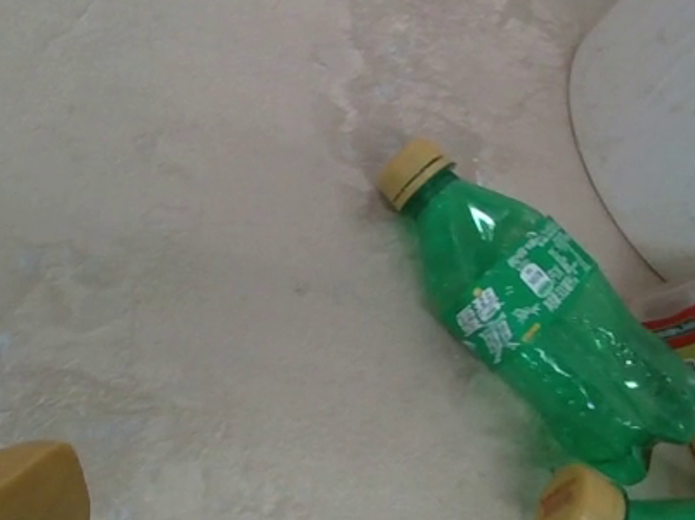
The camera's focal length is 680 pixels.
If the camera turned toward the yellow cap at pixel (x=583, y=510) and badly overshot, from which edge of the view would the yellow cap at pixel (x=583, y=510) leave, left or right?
left
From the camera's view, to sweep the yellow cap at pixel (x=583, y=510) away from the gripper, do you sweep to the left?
no
